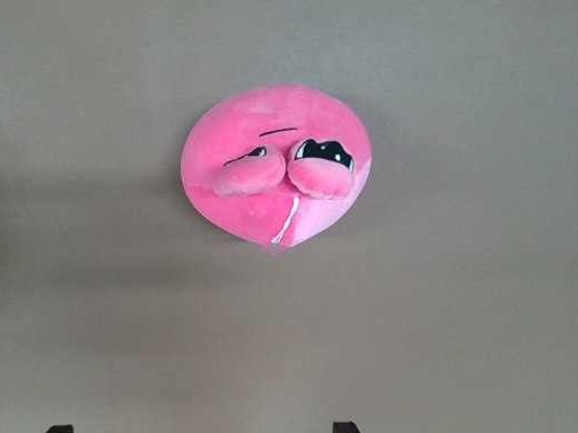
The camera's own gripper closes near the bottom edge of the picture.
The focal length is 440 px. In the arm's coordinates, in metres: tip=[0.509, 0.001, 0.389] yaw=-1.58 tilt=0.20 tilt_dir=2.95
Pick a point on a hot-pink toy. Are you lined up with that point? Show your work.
Hot-pink toy: pixel (277, 160)
Where the gripper would land: (232, 221)
Gap right in the image ≈ 0.040 m
Gap up in the image ≈ 0.084 m
Image right, in the arm's axes = (cos(yaw), sin(yaw)) = (cos(-1.58), sin(-1.58)) = (-0.009, -1.000)
Image up, in the arm's axes = (-sin(yaw), cos(yaw)) = (1.000, -0.009)
Move = gap right · image right + gap up · image up = 0.040 · (-0.009, -1.000) + 0.084 · (1.000, -0.009) = (0.084, -0.041) m
Target = tip + move = (0.509, 0.001) + (0.084, -0.041) = (0.593, -0.040) m
Distance to move = √(0.084² + (-0.041)²) = 0.093 m
Lined up (within 0.02 m)? 0.093 ≥ 0.02, so no
